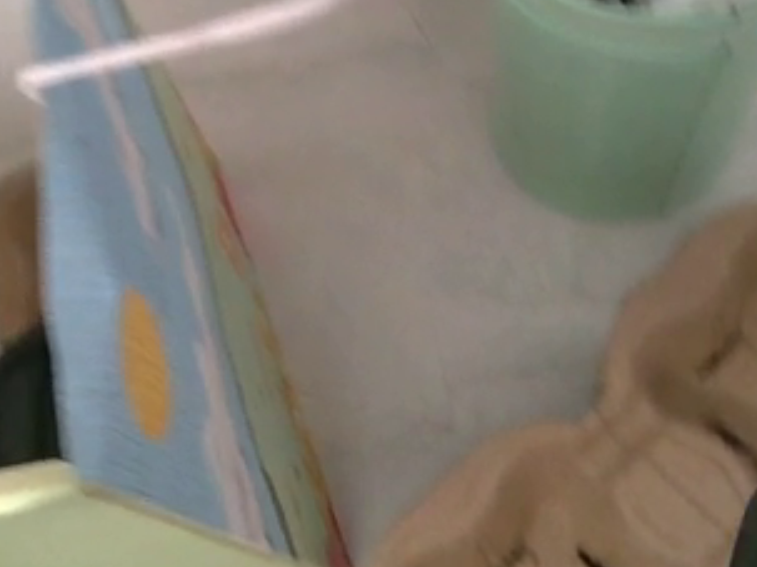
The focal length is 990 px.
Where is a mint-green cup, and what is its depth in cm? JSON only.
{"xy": [620, 106], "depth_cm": 34.0}
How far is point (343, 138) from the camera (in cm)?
47.7
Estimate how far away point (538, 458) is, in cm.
31.6
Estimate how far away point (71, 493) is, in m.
0.162
